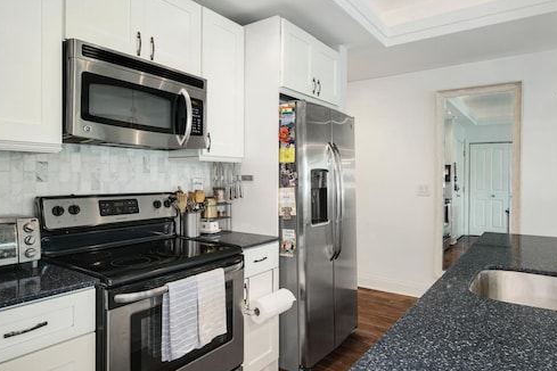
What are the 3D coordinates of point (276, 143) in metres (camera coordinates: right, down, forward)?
(-0.01, -0.27, 2.38)

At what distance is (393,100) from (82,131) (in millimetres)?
3282

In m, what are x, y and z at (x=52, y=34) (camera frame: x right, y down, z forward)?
(-0.94, -0.63, 1.58)

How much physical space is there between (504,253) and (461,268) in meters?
0.50

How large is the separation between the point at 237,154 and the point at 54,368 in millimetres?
1534

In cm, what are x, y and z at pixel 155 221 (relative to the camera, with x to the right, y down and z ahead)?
(-74, 22, 226)

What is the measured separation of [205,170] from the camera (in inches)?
104

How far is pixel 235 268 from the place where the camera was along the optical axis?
1928 millimetres

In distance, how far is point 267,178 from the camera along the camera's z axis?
2427 millimetres

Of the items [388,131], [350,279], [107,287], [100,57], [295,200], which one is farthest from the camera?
[388,131]

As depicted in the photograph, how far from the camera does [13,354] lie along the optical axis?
3.97ft

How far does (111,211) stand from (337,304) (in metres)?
1.64

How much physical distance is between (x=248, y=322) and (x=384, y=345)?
1410mm

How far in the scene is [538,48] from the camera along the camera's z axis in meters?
3.09

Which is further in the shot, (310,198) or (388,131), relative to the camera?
(388,131)

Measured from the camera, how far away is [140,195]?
7.19 ft

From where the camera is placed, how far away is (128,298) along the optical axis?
1.43 metres

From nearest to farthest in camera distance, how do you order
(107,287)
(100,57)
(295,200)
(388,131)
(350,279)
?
1. (107,287)
2. (100,57)
3. (295,200)
4. (350,279)
5. (388,131)

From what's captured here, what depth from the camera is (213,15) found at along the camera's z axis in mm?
2286

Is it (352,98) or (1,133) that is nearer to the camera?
(1,133)

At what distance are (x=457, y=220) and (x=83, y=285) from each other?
4514mm

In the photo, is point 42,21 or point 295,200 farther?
point 295,200

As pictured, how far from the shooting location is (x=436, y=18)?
2824 mm
